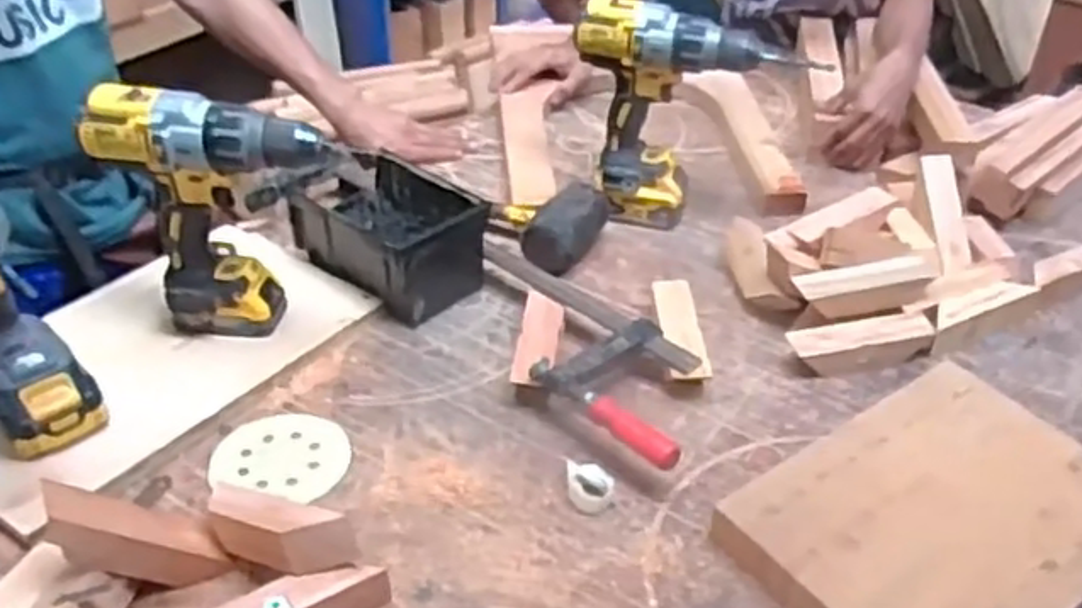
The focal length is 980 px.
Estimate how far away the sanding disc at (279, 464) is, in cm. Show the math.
Opposite edges: (216, 446), (350, 468)
Real size ≈ 12.5 cm
Apparent size = sqrt((350 - 216)^2 + (468 - 446)^2) = 136 px
Distance = focal length * real size / apparent size = 980 * 12.5 / 136 = 90.1 cm
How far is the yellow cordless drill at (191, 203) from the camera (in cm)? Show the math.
Opposite edges: (85, 152), (345, 152)
Real size ≈ 25.1 cm
Apparent size = 345 - 85 = 260 px
Distance = focal length * real size / apparent size = 980 * 25.1 / 260 = 94.6 cm
